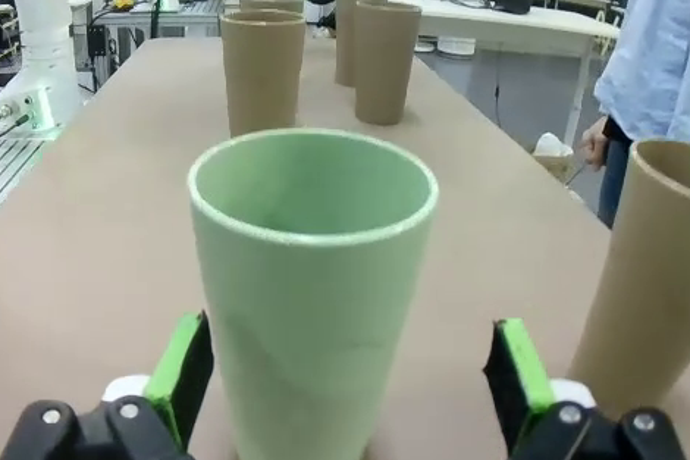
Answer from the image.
[request] the brown cup at <386, 27> how wide
No need to be exact.
[reply] 0.08 metres, roughly.
[request] How much distance separates the camera from the mint cup at <310, 218>? No need to be exact.
[reply] I'd say 0.23 metres.
[request] How much distance separates the camera from the brown cup at <386, 27>? No need to be exact.
[reply] About 0.64 metres from the camera.
